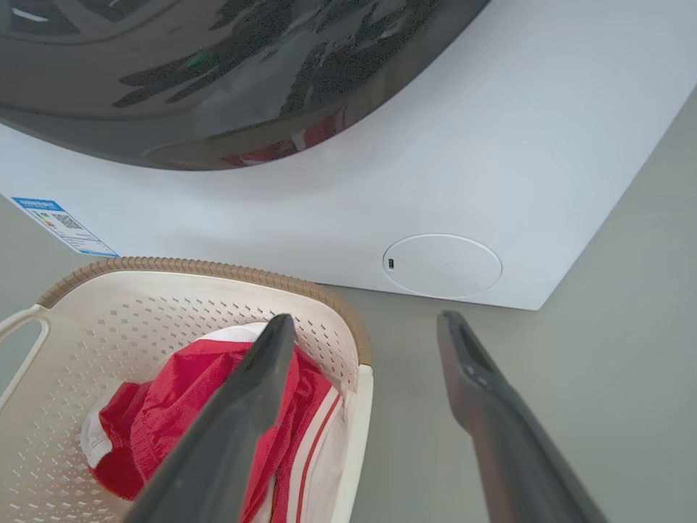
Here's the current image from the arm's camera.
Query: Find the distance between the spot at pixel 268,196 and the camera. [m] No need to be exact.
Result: 0.26 meters
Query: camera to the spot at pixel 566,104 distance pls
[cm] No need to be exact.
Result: 15 centimeters
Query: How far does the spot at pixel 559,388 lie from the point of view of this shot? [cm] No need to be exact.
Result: 33 centimeters
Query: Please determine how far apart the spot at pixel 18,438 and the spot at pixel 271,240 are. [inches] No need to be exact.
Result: 10 inches
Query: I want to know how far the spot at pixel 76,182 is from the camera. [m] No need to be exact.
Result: 0.30 meters
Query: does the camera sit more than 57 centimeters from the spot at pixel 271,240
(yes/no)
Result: no
